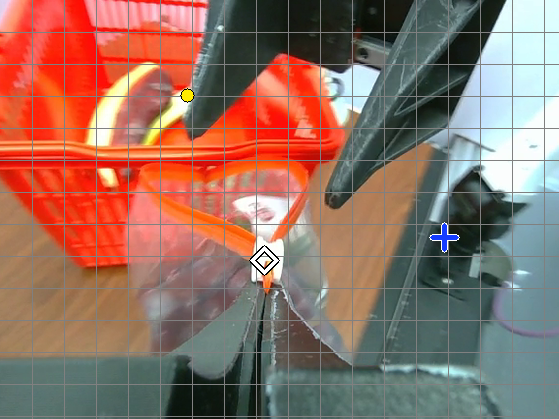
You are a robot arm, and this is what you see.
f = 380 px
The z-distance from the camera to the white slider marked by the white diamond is 0.134 metres.
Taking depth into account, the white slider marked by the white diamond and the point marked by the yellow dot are 0.597 metres apart.
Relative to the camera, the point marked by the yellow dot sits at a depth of 0.669 metres.
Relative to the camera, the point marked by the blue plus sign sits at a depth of 0.596 metres.
